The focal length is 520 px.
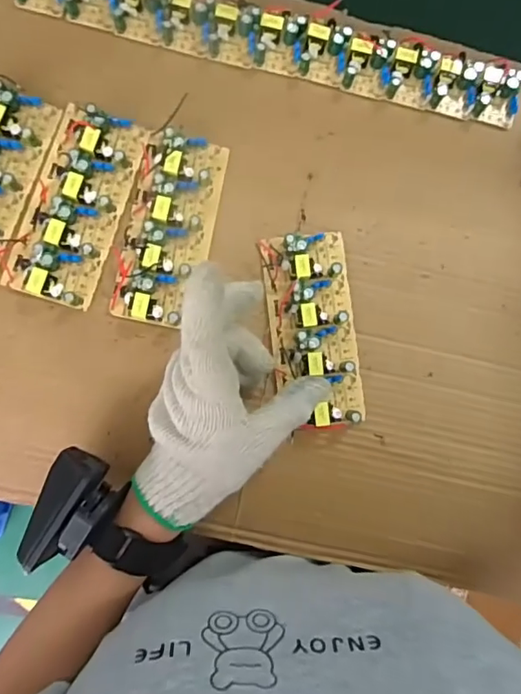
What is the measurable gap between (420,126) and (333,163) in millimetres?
75

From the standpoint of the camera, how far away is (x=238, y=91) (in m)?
0.389

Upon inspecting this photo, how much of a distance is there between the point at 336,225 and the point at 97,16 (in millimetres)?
233

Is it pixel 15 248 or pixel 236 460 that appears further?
pixel 15 248

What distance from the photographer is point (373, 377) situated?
381 mm

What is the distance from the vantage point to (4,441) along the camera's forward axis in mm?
359

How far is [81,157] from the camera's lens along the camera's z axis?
14.06 inches

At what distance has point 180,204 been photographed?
1.226 feet

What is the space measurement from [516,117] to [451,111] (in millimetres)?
55

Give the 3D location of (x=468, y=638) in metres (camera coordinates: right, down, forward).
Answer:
(0.107, 0.149, 0.266)

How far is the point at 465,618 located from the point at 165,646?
0.528ft

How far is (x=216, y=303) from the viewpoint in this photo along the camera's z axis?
0.944 feet

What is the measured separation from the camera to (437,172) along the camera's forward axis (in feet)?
1.306

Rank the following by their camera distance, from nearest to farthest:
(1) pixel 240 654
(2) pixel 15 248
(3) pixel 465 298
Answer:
1. (1) pixel 240 654
2. (2) pixel 15 248
3. (3) pixel 465 298

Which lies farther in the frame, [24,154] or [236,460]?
[24,154]

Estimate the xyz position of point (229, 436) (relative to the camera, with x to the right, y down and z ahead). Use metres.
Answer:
(-0.018, 0.053, 0.306)

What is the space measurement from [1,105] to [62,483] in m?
0.257

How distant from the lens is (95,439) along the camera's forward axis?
0.358 meters

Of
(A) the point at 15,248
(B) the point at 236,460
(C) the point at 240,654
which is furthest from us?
(A) the point at 15,248

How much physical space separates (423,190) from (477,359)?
134 mm

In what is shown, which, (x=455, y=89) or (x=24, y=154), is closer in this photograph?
(x=24, y=154)

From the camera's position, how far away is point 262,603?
0.299m

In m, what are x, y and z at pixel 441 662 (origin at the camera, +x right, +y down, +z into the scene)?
(0.090, 0.156, 0.257)
